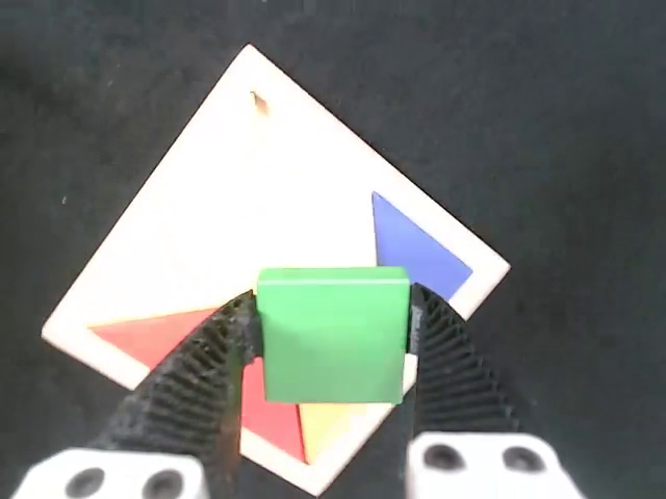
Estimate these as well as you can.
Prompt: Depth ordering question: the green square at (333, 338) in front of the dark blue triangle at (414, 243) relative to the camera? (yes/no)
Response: Yes

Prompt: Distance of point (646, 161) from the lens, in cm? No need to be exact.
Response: 18

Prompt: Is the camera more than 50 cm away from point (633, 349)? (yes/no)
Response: No

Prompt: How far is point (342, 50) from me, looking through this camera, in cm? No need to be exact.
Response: 16

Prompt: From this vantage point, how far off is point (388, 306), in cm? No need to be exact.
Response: 13

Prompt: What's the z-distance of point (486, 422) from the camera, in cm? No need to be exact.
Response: 9

